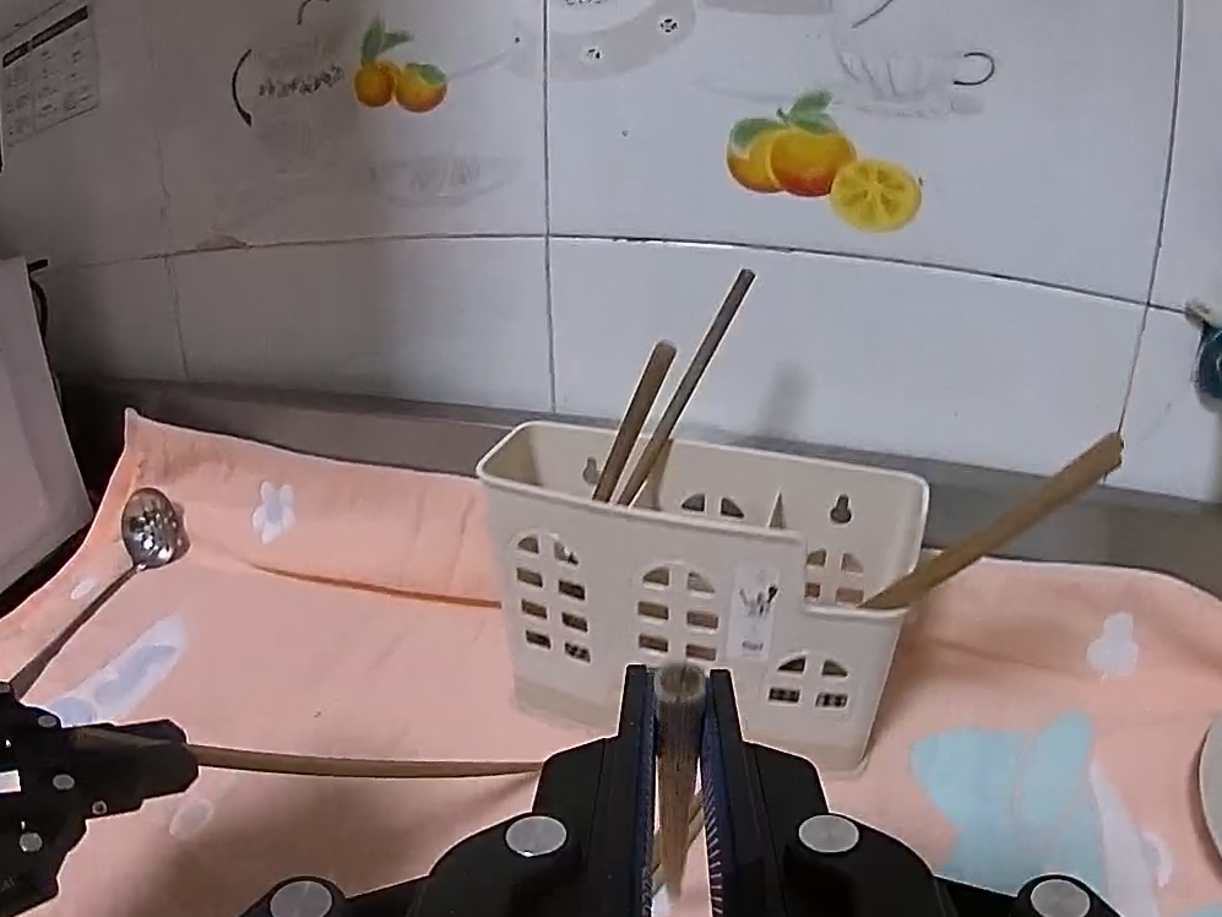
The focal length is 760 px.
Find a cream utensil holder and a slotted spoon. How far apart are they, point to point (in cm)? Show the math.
Cream utensil holder: at (705, 582), depth ≈ 31.1 cm
Slotted spoon: at (153, 531), depth ≈ 49.0 cm
Offset across the image ≈ 41.5 cm
Depth offset = 49.0 - 31.1 = 17.9 cm
Straight-line distance = sqrt(offset across the image^2 + depth offset^2) = sqrt(41.5^2 + 17.9^2) = 45.2 cm
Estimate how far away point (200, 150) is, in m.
0.417
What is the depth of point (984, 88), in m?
0.304
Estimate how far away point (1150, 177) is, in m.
0.299
